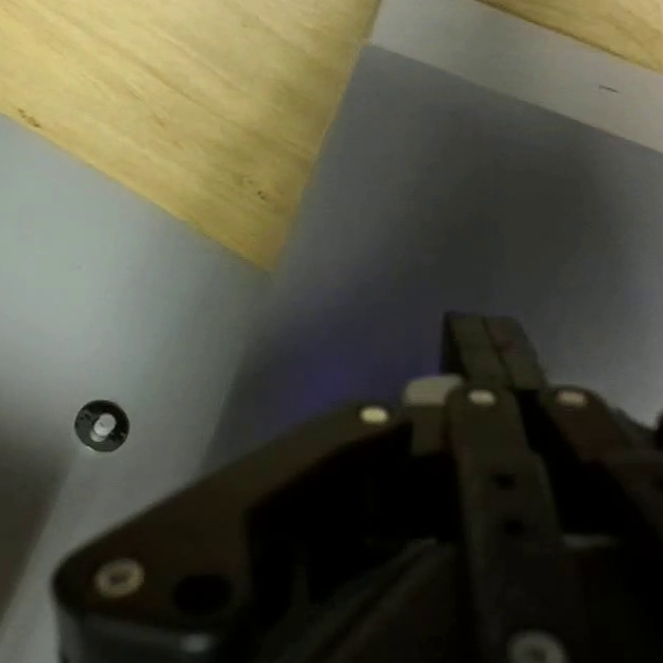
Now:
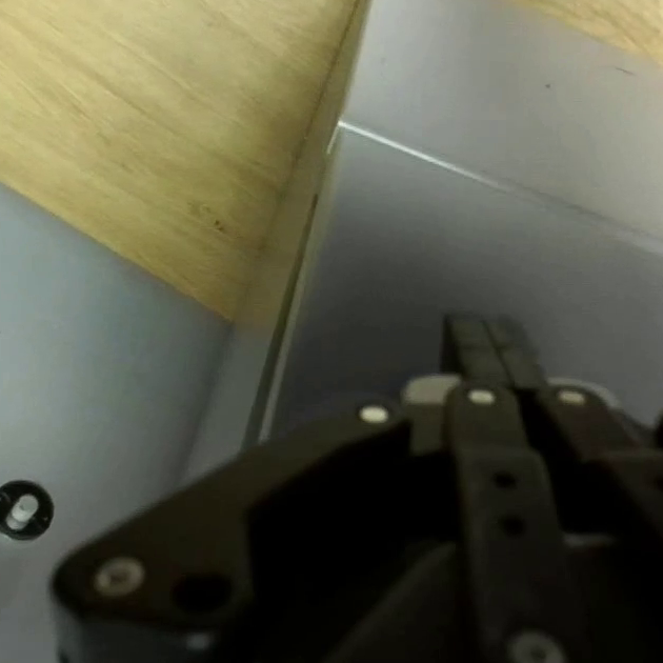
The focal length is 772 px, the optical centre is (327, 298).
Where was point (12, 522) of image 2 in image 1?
[94, 436]
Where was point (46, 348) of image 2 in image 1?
[121, 284]
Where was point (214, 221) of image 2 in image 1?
[256, 191]
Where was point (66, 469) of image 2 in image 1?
[139, 392]
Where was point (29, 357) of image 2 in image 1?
[106, 292]
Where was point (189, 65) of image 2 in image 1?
[229, 60]
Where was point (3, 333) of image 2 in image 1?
[83, 270]
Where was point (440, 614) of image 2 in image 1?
on the gripper
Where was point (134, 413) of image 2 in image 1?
[198, 342]
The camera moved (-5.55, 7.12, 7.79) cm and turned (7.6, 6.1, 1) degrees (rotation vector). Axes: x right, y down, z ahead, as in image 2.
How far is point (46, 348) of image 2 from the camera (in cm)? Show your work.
In image 1: (121, 284)
Lens distortion: small
Without the rotation = (121, 284) rotated by (-7.6, -6.1, -1) degrees = (29, 393)
Disparity in y = 393 - 348 = 45 px
Pixels from centre = 393 - 298 = 95 px
Depth = (focal length · move down - pixels from centre · move ahead) / disparity = (772 · 7.12 - 95 · 7.79) / 45 = (5496.64 - 740.05) / 45 = 4756.59 / 45 = 105.7 cm
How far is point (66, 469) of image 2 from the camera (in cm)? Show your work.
In image 1: (139, 392)
Lens distortion: small
Without the rotation = (139, 392) rotated by (-7.6, -6.1, -1) degrees = (46, 508)
Disparity in y = 508 - 469 = 39 px
Pixels from centre = 508 - 298 = 210 px
Depth = (focal length · move down - pixels from centre · move ahead) / disparity = (772 · 7.12 - 210 · 7.79) / 39 = (5496.64 - 1635.9) / 39 = 3860.74 / 39 = 99.0 cm
